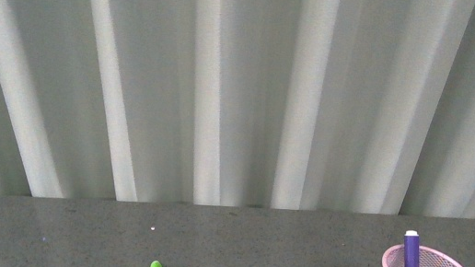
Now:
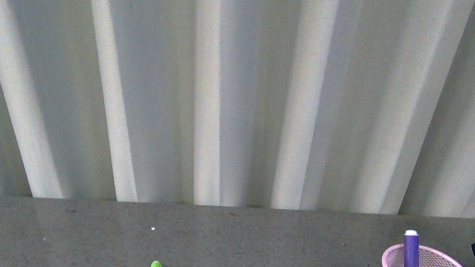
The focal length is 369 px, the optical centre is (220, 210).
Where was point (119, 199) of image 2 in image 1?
[118, 198]
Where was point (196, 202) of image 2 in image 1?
[196, 201]
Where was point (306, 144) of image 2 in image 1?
[306, 144]
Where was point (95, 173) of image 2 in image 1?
[95, 173]
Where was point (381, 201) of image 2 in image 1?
[382, 201]
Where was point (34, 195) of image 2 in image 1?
[33, 195]
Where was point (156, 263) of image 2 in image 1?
[156, 263]
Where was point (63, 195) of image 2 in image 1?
[62, 195]
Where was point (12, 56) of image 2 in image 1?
[12, 55]
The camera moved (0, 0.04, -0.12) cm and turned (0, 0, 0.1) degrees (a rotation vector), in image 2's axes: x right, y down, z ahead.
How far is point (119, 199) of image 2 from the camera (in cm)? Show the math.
Same point in image 1: (118, 198)
Lens distortion: small
Corrected for the turn = (118, 198) rotated by (0, 0, -0.1) degrees = (118, 198)
Disparity in x = 118 - 119 = -1 px, too small to triangulate
Depth by eye ≈ 68.7 cm
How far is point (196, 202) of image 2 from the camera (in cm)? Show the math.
Same point in image 1: (196, 201)
Lens distortion: small
Corrected for the turn = (196, 201) rotated by (0, 0, -0.1) degrees = (196, 201)
Disparity in y = 201 - 202 = -1 px, too small to triangulate
Depth by eye ≈ 69.1 cm
